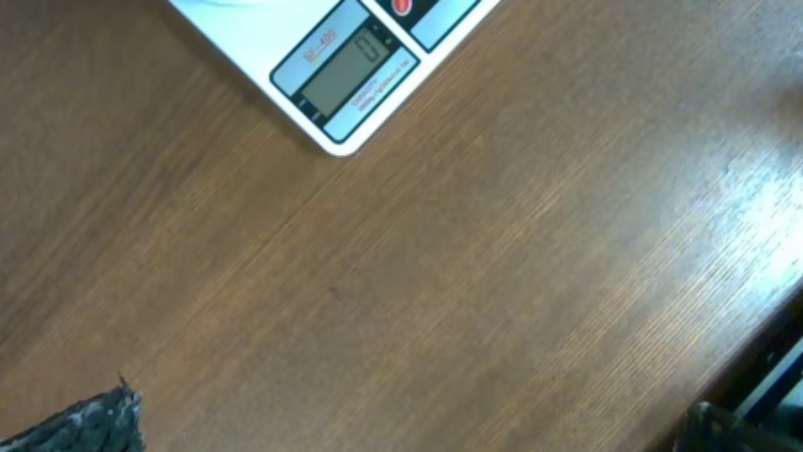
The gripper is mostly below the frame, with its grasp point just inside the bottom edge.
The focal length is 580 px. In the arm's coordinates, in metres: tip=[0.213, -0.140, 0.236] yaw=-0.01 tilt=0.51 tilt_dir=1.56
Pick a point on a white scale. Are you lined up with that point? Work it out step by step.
White scale: pixel (339, 34)
Going straight down, the gripper lands at: (416, 305)
Gap right in the image ≈ -0.045 m
Gap up in the image ≈ 0.153 m
Image right, in the arm's axes = (cos(yaw), sin(yaw)) = (cos(-0.01), sin(-0.01)) = (1.000, -0.010)
Image up, in the arm's axes = (-sin(yaw), cos(yaw)) = (0.010, 1.000)
Move = gap right × image right + gap up × image up = -0.045 × (1.000, -0.010) + 0.153 × (0.010, 1.000) = (-0.043, 0.153) m
New position = tip + move = (0.213, -0.140) + (-0.043, 0.153) = (0.170, 0.013) m
Distance to move = √((-0.043)² + 0.153²) = 0.159 m
Lined up (within 0.02 m)? 0.159 ≥ 0.02, so no
